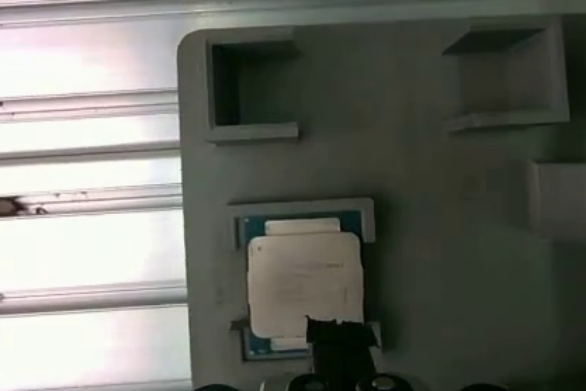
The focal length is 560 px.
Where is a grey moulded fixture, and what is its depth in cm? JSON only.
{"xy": [510, 61], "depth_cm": 22.1}
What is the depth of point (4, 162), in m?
0.231
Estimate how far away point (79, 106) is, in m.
0.233
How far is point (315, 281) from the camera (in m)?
0.209
